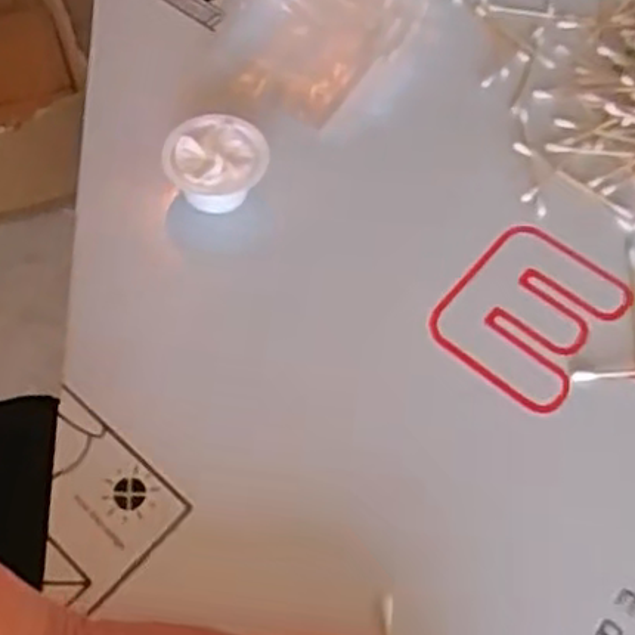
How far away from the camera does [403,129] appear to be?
50.8 cm

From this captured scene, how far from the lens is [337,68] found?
1.723 ft

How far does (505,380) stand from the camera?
444mm

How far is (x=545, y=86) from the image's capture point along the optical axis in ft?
1.762

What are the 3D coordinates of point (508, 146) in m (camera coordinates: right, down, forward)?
(0.105, -0.096, 0.509)

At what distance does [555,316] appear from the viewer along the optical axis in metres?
0.464

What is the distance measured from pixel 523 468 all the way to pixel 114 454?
178 mm

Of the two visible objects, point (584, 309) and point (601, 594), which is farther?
point (584, 309)

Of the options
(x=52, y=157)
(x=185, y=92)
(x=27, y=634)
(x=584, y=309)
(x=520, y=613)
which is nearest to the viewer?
(x=27, y=634)

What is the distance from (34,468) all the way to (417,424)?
0.200 meters

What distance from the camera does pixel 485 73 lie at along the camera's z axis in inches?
21.11

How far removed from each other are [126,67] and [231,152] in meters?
0.124

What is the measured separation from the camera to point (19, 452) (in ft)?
1.573

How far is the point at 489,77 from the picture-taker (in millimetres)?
534

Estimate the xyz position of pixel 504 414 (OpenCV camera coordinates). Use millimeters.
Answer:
(83, 41, 435)

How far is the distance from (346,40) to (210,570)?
30.9 cm

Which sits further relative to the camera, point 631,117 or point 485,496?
point 631,117

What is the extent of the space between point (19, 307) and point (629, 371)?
66.4 centimetres

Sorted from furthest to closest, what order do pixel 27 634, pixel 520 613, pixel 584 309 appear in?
pixel 584 309 → pixel 520 613 → pixel 27 634

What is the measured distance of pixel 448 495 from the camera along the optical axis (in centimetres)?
41.7

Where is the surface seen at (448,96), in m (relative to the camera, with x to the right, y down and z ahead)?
(0.076, -0.129, 0.526)

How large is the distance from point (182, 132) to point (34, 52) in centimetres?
88.4

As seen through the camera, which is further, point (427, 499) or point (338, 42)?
point (338, 42)
